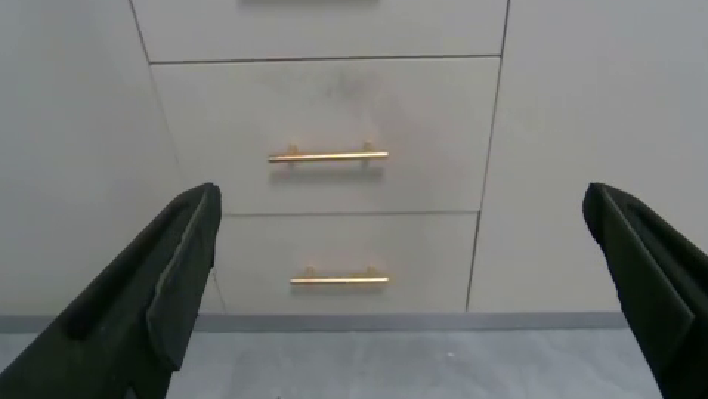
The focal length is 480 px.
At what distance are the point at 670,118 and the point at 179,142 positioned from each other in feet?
1.954

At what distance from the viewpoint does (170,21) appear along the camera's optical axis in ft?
1.751

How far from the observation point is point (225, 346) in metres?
0.894

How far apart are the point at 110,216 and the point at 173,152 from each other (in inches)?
6.61

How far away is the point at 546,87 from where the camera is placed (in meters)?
0.545

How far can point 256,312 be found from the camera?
0.824 m

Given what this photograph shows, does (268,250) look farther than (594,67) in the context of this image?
Yes

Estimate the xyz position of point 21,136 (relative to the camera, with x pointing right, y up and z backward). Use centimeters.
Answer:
(-42.9, 8.1, -64.2)

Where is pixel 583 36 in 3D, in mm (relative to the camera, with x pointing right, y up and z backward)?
(242, 173, -509)

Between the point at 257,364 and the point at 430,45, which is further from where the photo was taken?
the point at 257,364

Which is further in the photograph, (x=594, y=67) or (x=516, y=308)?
(x=516, y=308)

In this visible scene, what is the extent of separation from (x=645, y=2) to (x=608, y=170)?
0.205m

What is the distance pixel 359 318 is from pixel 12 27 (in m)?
0.647

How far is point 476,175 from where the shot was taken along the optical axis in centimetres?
61.9

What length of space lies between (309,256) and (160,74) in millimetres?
321

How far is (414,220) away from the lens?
0.673m

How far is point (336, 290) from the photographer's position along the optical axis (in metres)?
0.775

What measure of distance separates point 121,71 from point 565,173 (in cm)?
55.0

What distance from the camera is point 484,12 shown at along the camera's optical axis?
50.2 centimetres

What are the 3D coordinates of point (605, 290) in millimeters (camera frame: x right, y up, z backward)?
(388, -141, -737)

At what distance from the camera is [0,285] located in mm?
844
